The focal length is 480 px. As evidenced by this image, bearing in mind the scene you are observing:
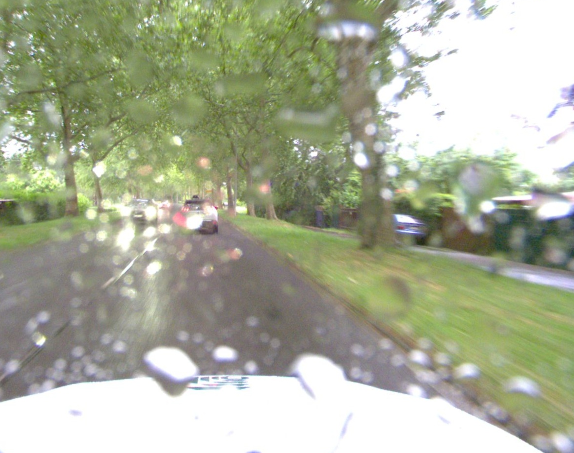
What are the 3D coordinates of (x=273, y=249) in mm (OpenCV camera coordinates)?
(-507, 635, 13786)

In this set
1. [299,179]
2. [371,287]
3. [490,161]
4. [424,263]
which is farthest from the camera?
[299,179]

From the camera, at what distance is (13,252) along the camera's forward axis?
481 inches

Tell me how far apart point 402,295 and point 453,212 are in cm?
1637

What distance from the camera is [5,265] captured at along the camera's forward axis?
391 inches

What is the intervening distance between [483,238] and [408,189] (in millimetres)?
6955

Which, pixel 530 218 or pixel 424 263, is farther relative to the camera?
pixel 530 218

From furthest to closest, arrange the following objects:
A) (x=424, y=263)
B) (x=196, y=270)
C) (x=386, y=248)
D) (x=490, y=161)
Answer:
(x=490, y=161)
(x=386, y=248)
(x=424, y=263)
(x=196, y=270)

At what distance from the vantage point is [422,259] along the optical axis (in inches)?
455

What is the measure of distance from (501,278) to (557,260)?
26.2 feet

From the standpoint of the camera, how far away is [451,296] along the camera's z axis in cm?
736

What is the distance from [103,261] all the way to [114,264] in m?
0.71

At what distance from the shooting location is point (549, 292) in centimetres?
849

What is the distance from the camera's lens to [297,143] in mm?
32890

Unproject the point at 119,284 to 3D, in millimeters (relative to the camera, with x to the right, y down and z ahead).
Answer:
(-2944, 1013, 7950)

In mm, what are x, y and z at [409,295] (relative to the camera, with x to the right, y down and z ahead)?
(1613, 932, 7140)

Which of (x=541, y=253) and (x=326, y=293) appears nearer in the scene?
(x=326, y=293)

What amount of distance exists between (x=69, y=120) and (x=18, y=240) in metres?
21.9

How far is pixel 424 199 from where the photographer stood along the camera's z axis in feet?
81.3

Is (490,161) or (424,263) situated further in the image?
(490,161)

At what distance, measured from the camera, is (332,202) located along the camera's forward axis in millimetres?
39827

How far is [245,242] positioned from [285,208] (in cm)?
3963

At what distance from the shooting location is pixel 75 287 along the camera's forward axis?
25.0ft
